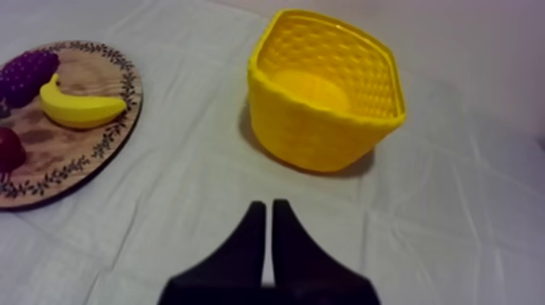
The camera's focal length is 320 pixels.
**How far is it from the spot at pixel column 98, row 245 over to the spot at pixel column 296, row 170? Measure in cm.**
23.6 cm

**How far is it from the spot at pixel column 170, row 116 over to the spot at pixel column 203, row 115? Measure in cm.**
4.2 cm

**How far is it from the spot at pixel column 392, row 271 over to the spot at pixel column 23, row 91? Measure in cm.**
51.0 cm

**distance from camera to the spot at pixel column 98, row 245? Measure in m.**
0.255 m

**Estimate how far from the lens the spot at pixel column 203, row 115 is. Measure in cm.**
39.0 cm

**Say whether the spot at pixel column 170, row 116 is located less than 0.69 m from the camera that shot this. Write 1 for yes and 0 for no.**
1

